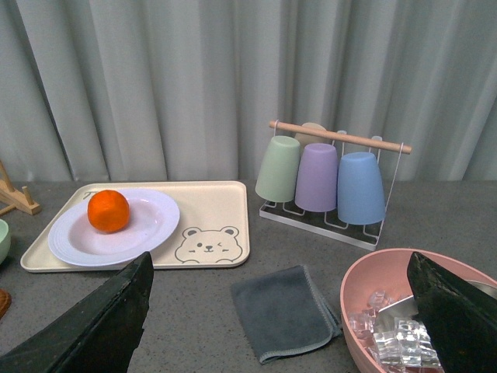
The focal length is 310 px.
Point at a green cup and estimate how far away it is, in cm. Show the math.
Position in the image: (276, 180)
Edge pixels: (273, 201), (282, 136)
Size in pixels = √((282 − 273)² + (201 − 136)²) = 66 px
True size ≈ 12.2 cm
Distance from the camera = focal length × true size / size in pixels = 310 × 12.2 / 66 = 57.3 cm
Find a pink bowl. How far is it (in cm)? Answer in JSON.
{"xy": [382, 270], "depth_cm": 40.7}
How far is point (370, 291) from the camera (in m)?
0.408
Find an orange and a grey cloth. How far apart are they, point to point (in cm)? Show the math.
Orange: pixel (107, 205), depth ≈ 54.7 cm
Grey cloth: pixel (287, 318), depth ≈ 41.7 cm
Gap in the image plane ≈ 33.7 cm
Depth gap = 54.7 − 41.7 = 13.0 cm
Distance = √(gap in the image plane² + depth gap²) = √(33.7² + 13.0²) = 36.1 cm
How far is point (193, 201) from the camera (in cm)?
68.0
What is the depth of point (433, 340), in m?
0.089
